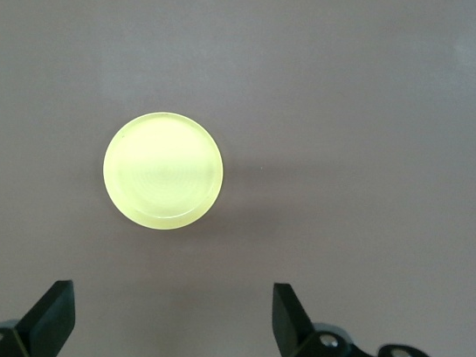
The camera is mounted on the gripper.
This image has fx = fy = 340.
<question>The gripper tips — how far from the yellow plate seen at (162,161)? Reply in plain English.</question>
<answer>About 383mm straight-line.</answer>
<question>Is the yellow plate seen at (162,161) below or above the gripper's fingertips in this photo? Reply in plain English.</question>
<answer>In the photo, the yellow plate seen at (162,161) is above the gripper's fingertips.</answer>
